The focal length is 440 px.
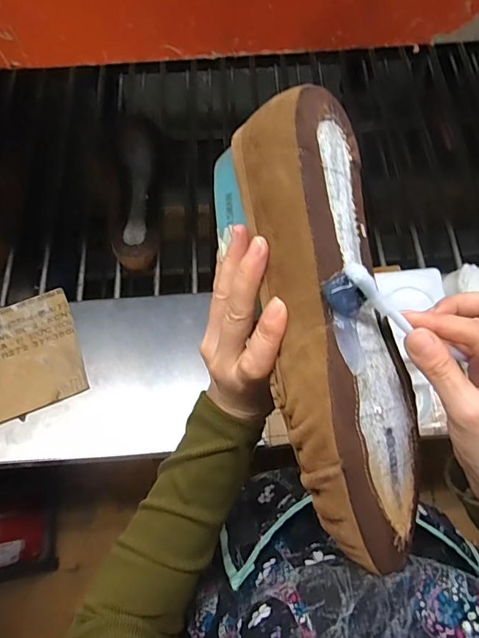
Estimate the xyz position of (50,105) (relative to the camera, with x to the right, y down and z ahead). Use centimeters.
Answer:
(-41.0, -46.4, 98.6)

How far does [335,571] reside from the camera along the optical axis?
10.04 inches

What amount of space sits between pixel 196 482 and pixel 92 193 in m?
0.835

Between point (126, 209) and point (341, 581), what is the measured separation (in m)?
0.651

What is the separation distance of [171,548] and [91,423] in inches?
12.90

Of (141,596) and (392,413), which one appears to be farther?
(141,596)

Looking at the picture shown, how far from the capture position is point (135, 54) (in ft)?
1.202

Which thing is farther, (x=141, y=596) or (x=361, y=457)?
(x=141, y=596)

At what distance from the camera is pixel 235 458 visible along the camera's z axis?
336mm

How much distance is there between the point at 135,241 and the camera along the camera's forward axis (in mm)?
728

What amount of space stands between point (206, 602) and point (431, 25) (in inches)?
20.15

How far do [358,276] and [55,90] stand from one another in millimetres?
1052

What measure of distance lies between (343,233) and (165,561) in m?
0.271

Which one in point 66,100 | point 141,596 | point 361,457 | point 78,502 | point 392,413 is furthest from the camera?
point 78,502

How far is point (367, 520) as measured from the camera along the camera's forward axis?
0.230m

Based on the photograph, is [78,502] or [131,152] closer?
[131,152]

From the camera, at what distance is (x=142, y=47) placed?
14.18 inches

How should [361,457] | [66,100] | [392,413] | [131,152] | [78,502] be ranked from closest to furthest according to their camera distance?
[361,457] → [392,413] → [131,152] → [66,100] → [78,502]

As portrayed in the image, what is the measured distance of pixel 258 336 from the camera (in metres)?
0.242

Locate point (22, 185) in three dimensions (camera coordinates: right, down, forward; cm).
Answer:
(-39.7, -24.4, 83.2)

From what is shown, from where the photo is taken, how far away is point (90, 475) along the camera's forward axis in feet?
4.533

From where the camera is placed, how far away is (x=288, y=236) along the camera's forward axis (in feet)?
0.784

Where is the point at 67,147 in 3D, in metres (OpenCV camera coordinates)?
(-0.346, -0.346, 0.915)
